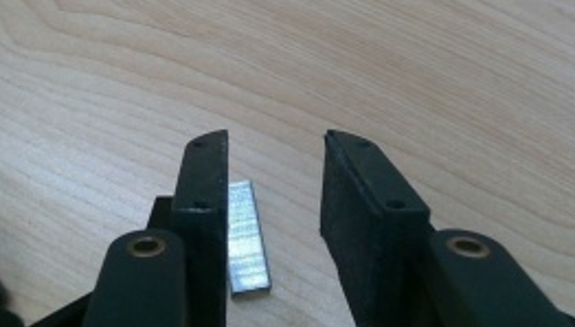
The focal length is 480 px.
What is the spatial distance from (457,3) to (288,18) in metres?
0.075

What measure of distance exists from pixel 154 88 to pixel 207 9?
0.046 m

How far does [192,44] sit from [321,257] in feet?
0.331

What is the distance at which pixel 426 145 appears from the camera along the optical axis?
182 mm

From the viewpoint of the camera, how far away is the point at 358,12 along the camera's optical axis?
0.683 ft

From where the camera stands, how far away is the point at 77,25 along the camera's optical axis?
19.5 centimetres

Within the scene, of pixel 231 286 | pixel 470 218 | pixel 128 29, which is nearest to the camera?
pixel 231 286

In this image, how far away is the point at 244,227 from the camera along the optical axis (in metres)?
0.154

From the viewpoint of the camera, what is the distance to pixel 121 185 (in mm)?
166

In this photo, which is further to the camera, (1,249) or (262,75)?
(262,75)

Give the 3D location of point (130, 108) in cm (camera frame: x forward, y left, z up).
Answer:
(17.9, 6.1, 2.1)

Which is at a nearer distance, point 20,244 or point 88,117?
point 20,244

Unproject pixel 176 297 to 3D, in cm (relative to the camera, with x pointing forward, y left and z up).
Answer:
(5.9, 1.4, -1.7)

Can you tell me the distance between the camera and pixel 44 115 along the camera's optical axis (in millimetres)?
175

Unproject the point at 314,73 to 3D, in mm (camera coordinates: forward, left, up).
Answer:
(192, -11, 36)

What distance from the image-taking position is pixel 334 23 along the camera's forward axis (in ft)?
0.672

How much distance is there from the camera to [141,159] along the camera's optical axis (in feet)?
0.560

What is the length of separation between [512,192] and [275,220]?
84 millimetres

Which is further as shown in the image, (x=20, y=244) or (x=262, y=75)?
(x=262, y=75)

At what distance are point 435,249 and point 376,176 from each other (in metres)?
0.017

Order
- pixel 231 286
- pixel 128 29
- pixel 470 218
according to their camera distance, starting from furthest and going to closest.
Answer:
pixel 128 29
pixel 470 218
pixel 231 286

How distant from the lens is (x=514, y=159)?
18.2 cm

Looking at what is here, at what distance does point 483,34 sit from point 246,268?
14.1 centimetres
